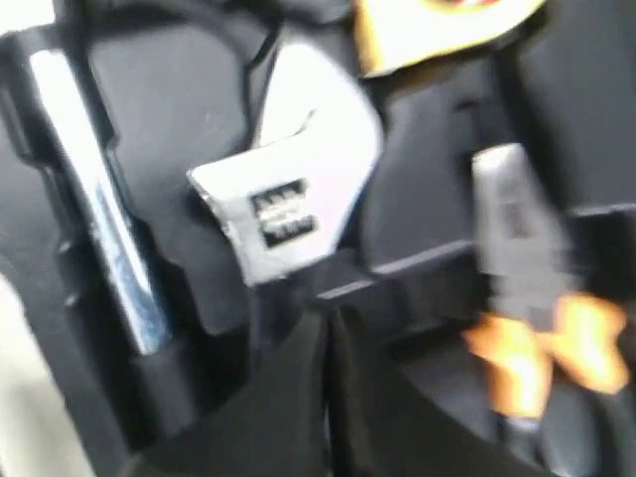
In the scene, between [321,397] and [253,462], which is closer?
[253,462]

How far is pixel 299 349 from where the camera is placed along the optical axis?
0.09 meters

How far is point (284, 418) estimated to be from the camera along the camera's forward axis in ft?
0.22

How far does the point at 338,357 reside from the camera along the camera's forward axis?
0.311 feet

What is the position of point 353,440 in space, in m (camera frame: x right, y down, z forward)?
(0.005, 0.029, 0.065)

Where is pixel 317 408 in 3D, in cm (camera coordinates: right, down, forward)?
(0.0, 2.8, 7.3)

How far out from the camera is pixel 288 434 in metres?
0.06

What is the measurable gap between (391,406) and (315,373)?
16mm

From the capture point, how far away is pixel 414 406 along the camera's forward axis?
7.4 cm

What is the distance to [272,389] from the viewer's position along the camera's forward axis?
0.08 meters

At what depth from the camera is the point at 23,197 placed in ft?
0.41

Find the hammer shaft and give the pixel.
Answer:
(100, 220)

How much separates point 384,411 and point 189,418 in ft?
0.29

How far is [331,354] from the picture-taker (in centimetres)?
10.0

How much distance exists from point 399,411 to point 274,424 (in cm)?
1.9
